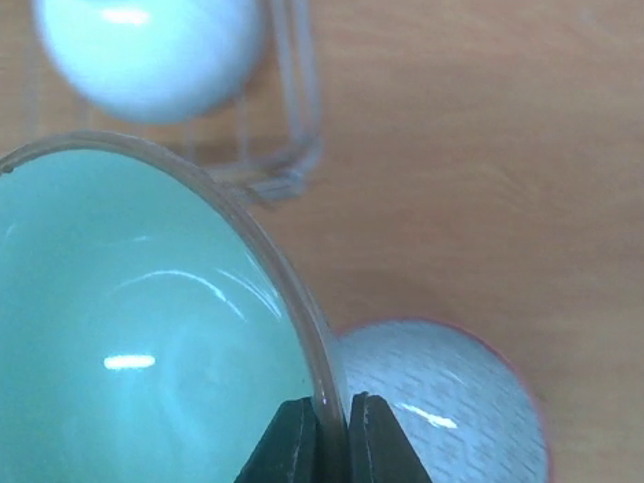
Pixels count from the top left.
the spot at (x=580, y=83) z distance from camera: 0.31 metres
spatial distance the spot at (x=615, y=405) to the spot at (x=326, y=185): 0.19 metres
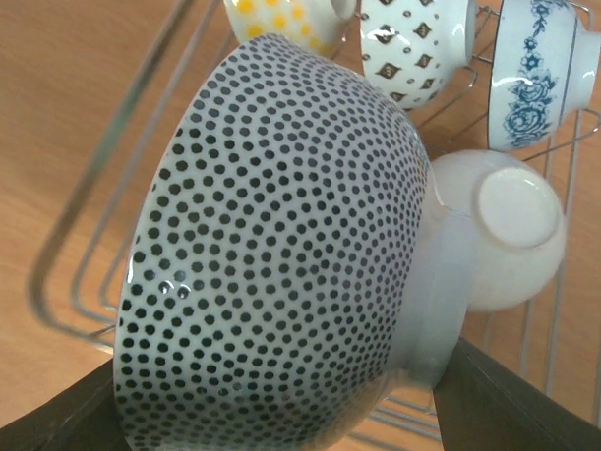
the spot at (x=417, y=292) z distance from camera: 0.08 metres
spatial distance the spot at (x=311, y=73) to the spot at (x=56, y=257): 0.28 metres
